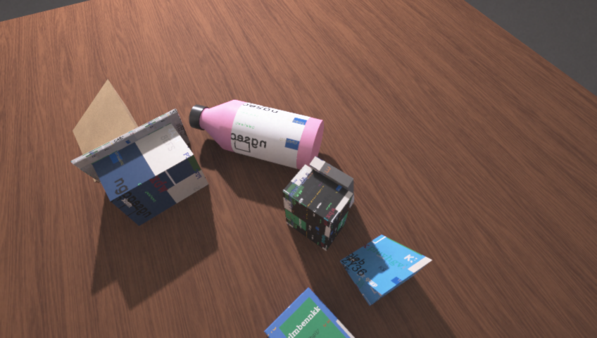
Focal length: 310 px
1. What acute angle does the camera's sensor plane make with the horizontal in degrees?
Approx. 32°
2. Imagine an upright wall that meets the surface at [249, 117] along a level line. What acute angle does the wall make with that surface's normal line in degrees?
Approx. 9°
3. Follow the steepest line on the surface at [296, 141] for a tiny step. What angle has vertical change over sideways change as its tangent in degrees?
Approx. 37°
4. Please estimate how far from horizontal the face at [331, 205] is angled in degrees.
Approx. 0°
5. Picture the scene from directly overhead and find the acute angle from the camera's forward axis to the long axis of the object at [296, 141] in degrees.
Approx. 71°
